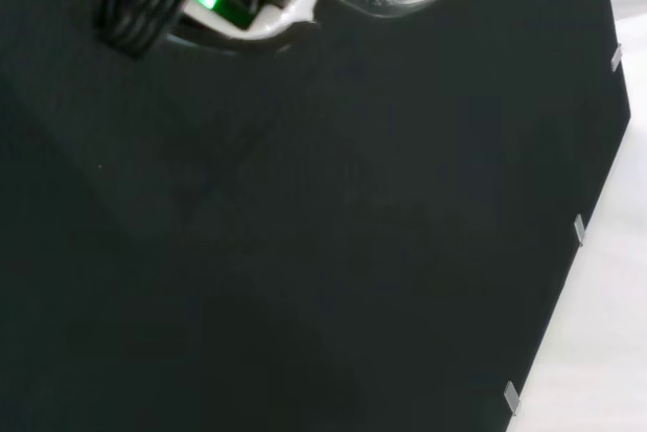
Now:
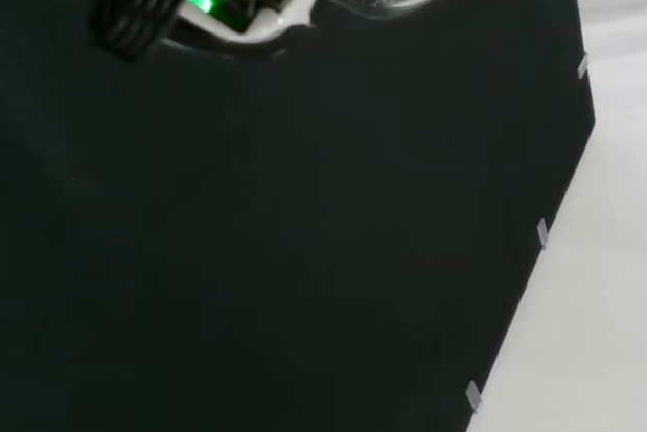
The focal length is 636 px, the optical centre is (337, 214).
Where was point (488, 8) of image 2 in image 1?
[512, 0]
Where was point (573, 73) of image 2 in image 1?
[606, 66]
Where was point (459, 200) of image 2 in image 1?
[488, 196]
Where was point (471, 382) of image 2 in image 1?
[509, 383]
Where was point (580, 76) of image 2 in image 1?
[614, 68]
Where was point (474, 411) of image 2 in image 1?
[512, 413]
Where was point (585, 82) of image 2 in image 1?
[620, 74]
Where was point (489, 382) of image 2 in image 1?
[528, 383]
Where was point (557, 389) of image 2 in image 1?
[600, 390]
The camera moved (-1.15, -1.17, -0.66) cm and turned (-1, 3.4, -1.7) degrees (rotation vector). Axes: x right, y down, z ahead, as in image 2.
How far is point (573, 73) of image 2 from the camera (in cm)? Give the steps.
In image 1: (606, 66)
Lens distortion: small
With the camera's turn undone = (606, 66) rotated by (1, -3.4, 1.7) degrees = (568, 65)
Shift in y = 65 − 73 = -8 px, too small to triangulate
Estimated depth ≈ 93.1 cm
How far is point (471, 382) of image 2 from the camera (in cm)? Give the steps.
In image 1: (509, 383)
Lens distortion: small
With the camera's turn undone = (509, 383) rotated by (1, -3.4, 1.7) degrees = (464, 373)
Shift in y = 373 − 382 = -9 px, too small to triangulate
Estimated depth ≈ 74.2 cm
